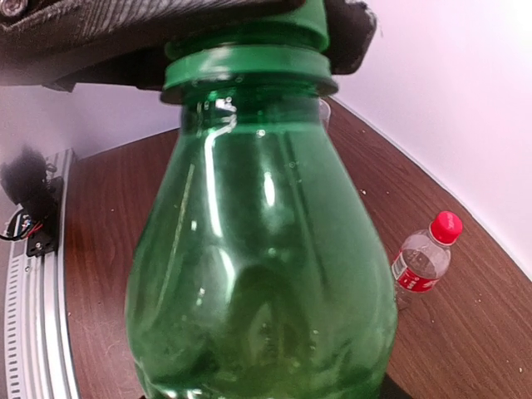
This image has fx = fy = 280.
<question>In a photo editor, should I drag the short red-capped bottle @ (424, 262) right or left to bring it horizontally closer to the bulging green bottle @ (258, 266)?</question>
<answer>left</answer>
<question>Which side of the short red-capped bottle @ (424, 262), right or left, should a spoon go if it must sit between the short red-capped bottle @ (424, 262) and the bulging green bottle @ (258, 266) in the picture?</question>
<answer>left</answer>
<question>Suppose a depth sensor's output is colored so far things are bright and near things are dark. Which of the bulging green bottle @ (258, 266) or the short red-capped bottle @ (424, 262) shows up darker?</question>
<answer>the bulging green bottle</answer>
